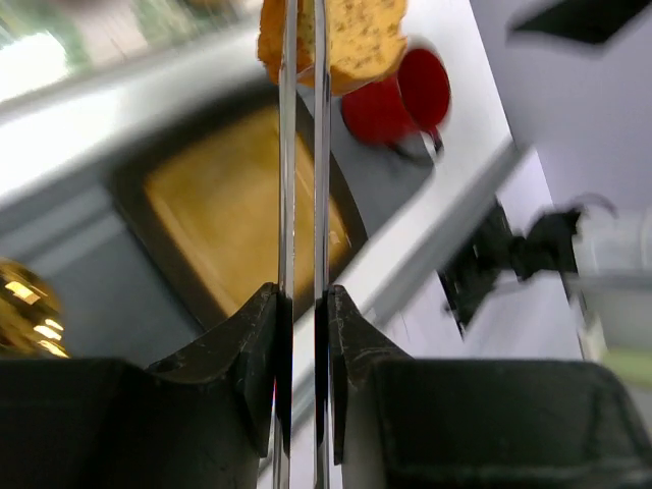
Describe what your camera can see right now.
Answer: Two long metal blades reach up the middle of the view from a dark gripper, with an orange-brown piece that looks like bread or toast at their far end. Below is a blurry grey surface holding a dark-rimmed, square-looking item with a yellowish-brown middle, a red mug and something shiny and gold. White edging borders the surface, and a pale area with dark and white objects lies off to the right.
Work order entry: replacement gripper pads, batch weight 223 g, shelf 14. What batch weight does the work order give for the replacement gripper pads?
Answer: The work order gives a batch weight of 223 g.
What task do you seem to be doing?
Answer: I seem to be picking up or moving a piece of what looks like bread with the long metal blades.
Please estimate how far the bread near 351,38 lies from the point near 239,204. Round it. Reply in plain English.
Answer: That's roughly 19 cm.
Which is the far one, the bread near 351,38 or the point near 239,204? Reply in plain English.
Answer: Probably the point near 239,204.
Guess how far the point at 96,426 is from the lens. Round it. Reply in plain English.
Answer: I'd estimate 3 cm.
